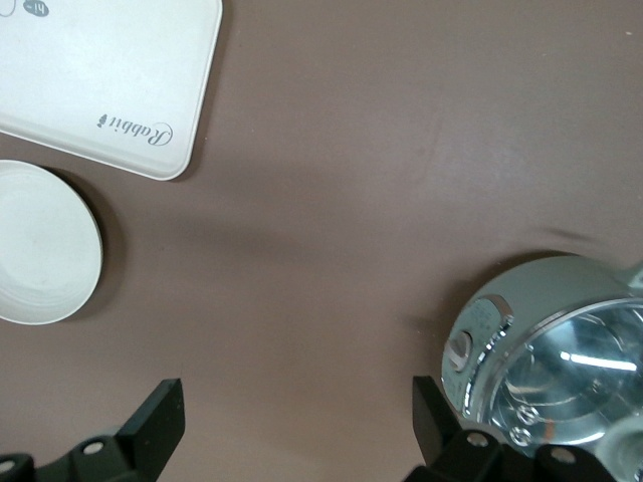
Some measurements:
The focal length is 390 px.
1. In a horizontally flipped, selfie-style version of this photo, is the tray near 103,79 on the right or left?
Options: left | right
right
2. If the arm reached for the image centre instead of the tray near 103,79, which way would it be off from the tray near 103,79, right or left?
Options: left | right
right
